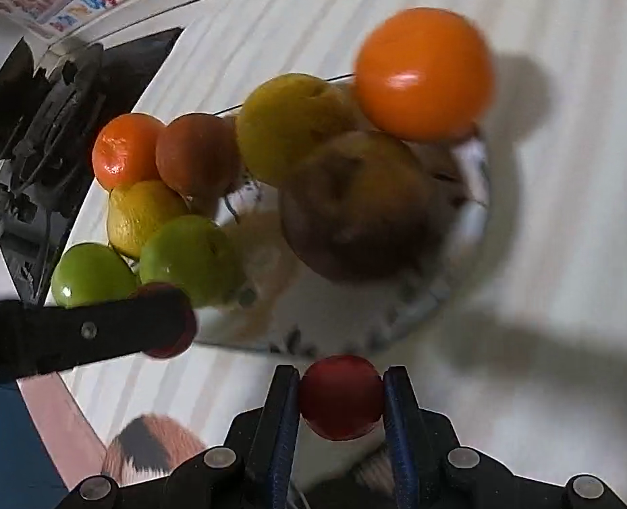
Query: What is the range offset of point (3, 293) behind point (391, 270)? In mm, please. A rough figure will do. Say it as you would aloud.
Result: three hundred sixty-eight millimetres
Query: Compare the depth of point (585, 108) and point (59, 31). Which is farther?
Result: point (59, 31)
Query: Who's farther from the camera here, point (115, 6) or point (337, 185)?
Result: point (115, 6)
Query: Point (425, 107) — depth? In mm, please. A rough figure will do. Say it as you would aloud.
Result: one hundred forty-eight millimetres
